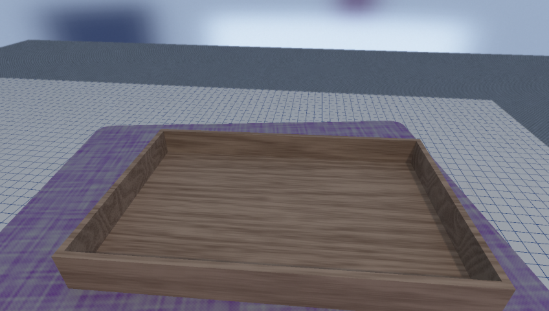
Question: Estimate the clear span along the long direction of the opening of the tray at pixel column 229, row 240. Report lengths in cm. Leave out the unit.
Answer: 25

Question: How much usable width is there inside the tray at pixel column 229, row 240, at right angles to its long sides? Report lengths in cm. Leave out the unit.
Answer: 16

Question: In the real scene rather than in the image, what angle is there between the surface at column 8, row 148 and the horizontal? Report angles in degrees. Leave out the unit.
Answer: 0

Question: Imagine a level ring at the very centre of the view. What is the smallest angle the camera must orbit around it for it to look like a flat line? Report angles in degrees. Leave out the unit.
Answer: 32

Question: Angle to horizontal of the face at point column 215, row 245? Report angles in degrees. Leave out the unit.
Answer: 0

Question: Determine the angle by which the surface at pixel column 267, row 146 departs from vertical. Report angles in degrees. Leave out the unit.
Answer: 0

